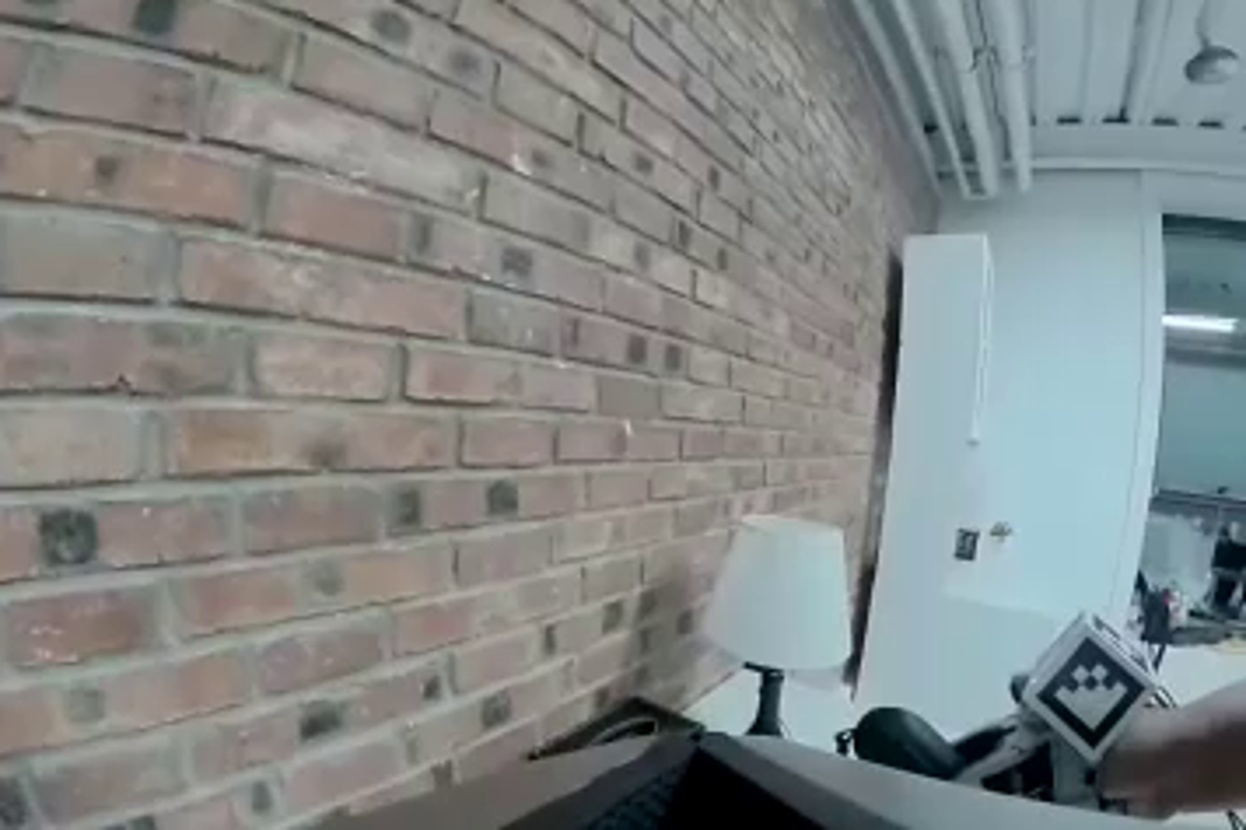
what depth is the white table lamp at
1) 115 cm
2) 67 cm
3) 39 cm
2)
